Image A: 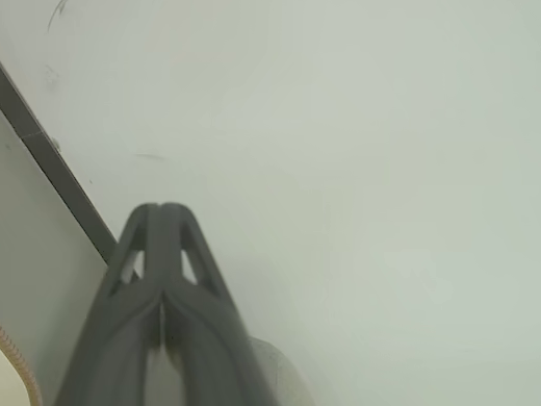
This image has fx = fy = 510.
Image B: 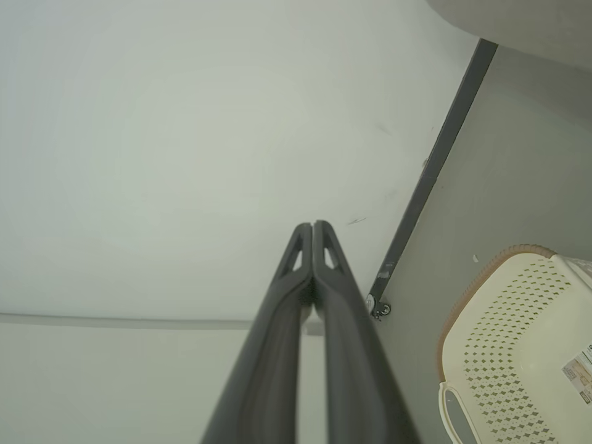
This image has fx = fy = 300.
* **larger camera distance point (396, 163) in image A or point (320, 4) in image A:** Point (396, 163) in image A.
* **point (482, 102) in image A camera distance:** 72.9 cm.
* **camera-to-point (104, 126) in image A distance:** 77.1 cm.
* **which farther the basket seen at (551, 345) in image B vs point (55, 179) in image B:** Point (55, 179) in image B.
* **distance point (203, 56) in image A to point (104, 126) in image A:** 20.4 cm.
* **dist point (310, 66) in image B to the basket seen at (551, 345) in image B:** 61.4 cm.
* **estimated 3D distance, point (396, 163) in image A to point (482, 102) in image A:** 14.4 cm.
